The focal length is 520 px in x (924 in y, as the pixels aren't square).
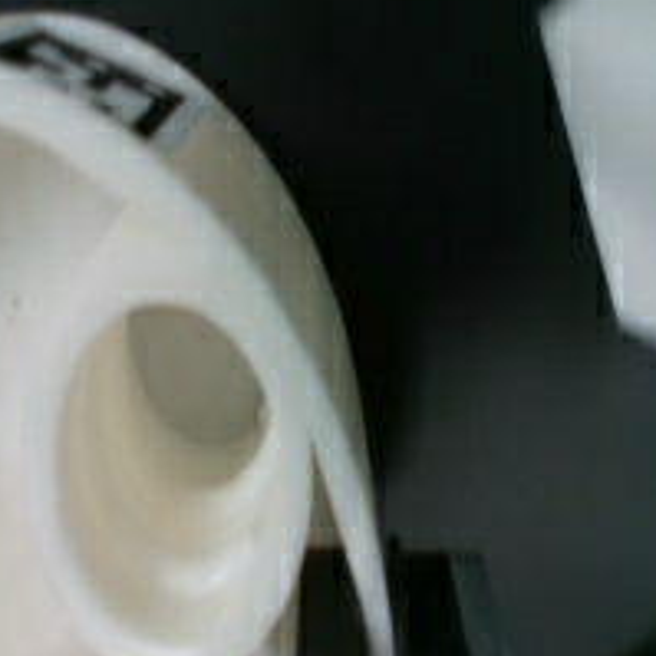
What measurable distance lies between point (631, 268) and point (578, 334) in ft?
0.035

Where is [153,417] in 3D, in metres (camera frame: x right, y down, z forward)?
(-0.024, 0.007, 0.072)

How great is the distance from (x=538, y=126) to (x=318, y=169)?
0.120 ft

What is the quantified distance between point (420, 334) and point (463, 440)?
0.048ft

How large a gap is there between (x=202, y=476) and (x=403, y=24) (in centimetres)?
4.9

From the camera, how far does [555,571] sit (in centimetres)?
10.3

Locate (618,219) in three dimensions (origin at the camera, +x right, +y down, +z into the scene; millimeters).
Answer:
(50, -10, 88)

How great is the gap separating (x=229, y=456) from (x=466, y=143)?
47 mm

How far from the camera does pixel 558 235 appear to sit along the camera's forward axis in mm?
89

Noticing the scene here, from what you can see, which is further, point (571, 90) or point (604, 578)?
point (604, 578)

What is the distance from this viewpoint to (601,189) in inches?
3.43

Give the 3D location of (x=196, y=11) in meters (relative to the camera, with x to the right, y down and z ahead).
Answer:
(-0.020, -0.027, 0.079)

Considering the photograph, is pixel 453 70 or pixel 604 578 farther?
pixel 604 578

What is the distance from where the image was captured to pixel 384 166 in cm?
8.5

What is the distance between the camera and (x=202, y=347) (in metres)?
0.081

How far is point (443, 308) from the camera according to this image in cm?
9.0

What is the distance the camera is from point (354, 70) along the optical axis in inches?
3.21

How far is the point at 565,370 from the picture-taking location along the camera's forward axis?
94mm

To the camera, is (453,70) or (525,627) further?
(525,627)

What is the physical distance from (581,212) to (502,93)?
19 millimetres

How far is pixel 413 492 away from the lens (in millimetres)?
98
